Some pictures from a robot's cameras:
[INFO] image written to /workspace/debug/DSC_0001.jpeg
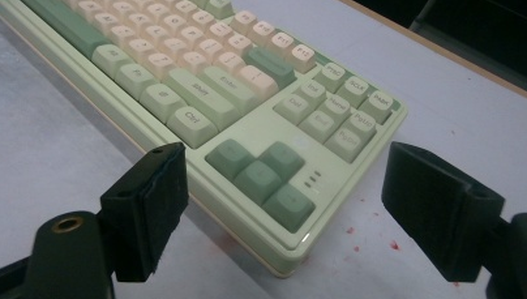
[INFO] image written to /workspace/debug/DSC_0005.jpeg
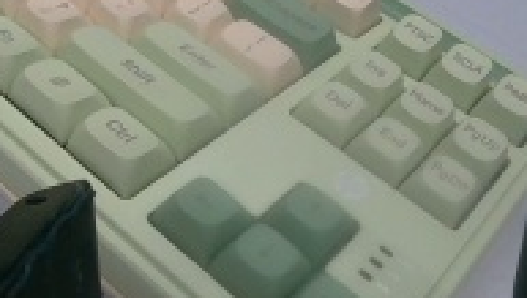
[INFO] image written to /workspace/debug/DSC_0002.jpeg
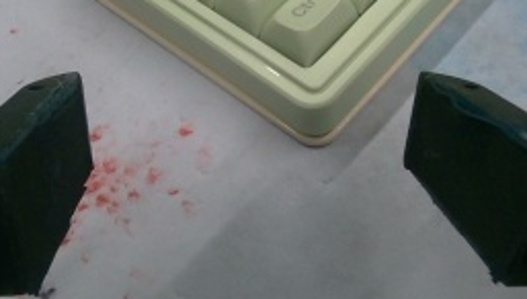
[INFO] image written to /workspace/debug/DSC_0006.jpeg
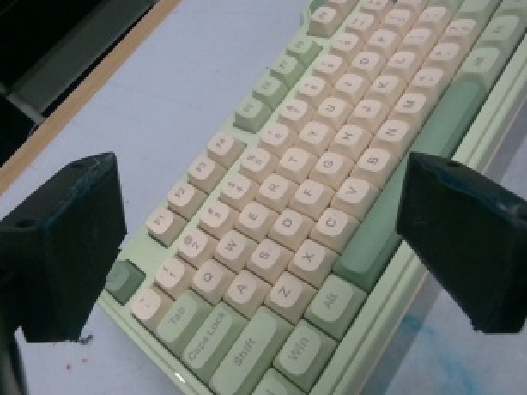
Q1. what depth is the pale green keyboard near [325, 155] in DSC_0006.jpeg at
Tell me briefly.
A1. Estimated at 19.4 centimeters.

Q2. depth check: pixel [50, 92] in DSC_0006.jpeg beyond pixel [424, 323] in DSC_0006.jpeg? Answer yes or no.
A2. yes

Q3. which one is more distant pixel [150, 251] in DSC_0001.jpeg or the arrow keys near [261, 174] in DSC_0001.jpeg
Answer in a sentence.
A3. The arrow keys near [261, 174] in DSC_0001.jpeg is more distant.

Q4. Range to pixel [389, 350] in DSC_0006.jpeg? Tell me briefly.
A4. Roughly 16.3 centimeters from the viewpoint.

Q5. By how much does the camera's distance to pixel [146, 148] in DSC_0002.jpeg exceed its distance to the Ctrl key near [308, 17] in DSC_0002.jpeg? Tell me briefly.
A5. 2.4 centimeters more distance.

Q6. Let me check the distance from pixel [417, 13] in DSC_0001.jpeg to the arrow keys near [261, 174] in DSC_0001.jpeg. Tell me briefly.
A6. roughly 166.2 centimeters

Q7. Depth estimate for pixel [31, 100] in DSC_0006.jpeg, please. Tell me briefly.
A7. About 142.9 centimeters.

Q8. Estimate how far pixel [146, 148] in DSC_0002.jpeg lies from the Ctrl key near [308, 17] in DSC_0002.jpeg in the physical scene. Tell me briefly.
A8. Approximately 6.6 centimeters.

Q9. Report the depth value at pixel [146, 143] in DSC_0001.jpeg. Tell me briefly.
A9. About 15.0 centimeters from the camera.

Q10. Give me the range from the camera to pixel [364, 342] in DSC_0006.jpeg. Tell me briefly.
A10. Somewhere near 14.9 centimeters.

